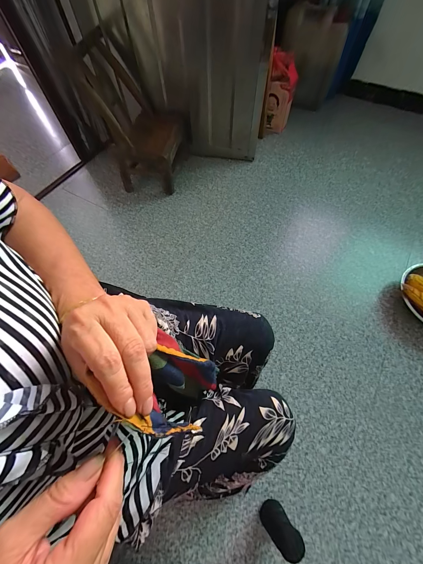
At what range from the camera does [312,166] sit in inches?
51.33

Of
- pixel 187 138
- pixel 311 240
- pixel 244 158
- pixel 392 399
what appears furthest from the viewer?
pixel 244 158

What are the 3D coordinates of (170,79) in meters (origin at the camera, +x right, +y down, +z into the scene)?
(-0.181, -0.891, 1.047)

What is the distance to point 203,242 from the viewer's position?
3.382 feet

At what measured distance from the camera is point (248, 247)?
3.367 feet

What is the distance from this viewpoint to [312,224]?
43.11 inches

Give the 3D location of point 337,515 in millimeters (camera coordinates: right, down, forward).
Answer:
(330, 611, 620)

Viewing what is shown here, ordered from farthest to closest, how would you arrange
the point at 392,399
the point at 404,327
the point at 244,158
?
the point at 244,158 > the point at 404,327 > the point at 392,399

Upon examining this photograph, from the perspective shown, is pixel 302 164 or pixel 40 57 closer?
pixel 40 57

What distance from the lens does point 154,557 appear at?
58.3cm

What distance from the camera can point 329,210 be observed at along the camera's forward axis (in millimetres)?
1158

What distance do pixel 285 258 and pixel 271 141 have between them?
32.42 inches

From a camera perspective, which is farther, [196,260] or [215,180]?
[215,180]

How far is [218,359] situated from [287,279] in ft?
2.032

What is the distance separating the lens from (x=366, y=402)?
74.7 cm

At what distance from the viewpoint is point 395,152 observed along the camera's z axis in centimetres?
139.6

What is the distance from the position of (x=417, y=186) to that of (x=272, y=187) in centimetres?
78.0

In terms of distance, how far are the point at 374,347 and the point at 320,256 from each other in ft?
1.296

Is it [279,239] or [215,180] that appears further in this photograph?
[215,180]

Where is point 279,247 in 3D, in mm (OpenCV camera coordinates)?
(299, -152, 1040)

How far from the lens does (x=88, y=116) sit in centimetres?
113.9

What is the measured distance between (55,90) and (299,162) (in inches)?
46.74

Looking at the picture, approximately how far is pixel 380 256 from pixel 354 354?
494mm
